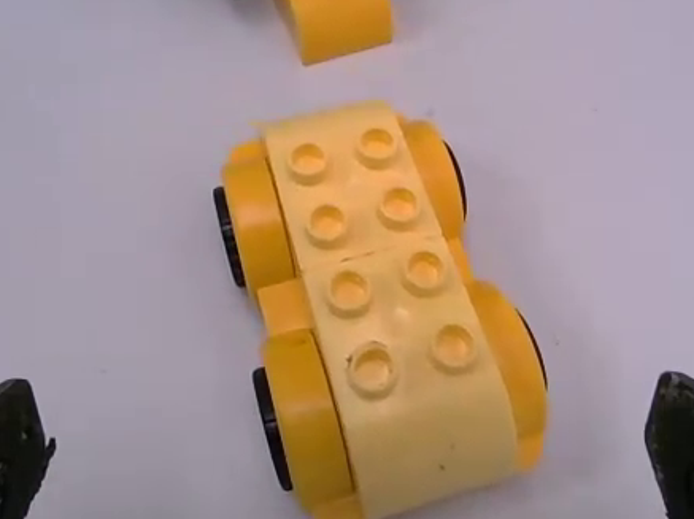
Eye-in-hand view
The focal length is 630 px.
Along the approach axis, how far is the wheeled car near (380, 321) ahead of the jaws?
Approximately 3 cm.
